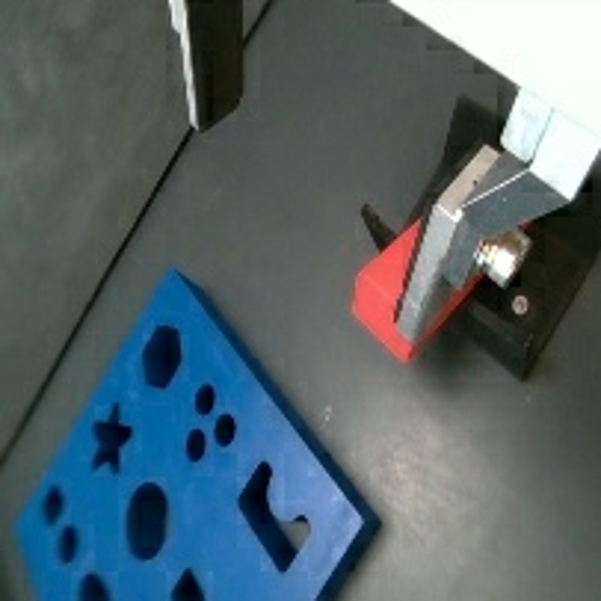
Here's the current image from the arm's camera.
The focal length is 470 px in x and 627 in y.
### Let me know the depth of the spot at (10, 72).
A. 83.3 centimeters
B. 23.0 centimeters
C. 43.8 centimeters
C

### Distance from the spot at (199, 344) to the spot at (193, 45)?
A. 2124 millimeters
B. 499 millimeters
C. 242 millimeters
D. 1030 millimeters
C

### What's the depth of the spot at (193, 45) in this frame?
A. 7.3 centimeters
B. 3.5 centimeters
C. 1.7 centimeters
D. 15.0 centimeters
D

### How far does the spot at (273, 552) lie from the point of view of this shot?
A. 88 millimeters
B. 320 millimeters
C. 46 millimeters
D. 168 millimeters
B

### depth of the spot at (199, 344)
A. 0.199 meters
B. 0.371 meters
B

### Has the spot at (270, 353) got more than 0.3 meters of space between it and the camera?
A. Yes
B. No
A

